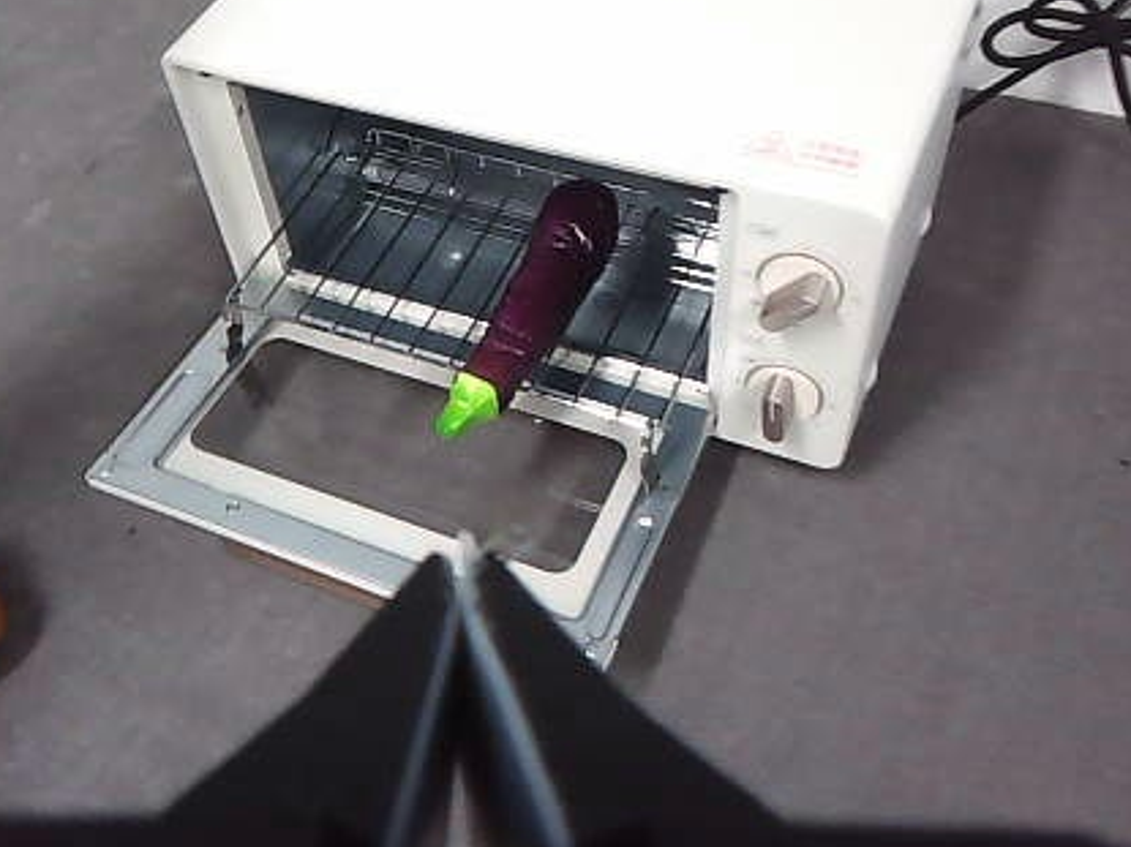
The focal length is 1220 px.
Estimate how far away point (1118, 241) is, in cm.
74.6
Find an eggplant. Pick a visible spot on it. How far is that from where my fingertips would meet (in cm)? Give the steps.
Where the fingertips would meet: at (476, 639), depth: about 12.3 cm
Eggplant: at (573, 232), depth: about 62.0 cm
Forward = object depth - fingertip depth = 62.0 - 12.3 = 49.7 cm
Right of the fingertips: about 5.3 cm
Down from the fingertips: about -8.7 cm
Straight-line distance = sqrt(forward^2 + right^2 + down^2) = sqrt(49.7^2 + 5.3^2 + (-8.7)^2) = 50.7 cm
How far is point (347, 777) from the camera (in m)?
0.08
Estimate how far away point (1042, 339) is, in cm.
70.1
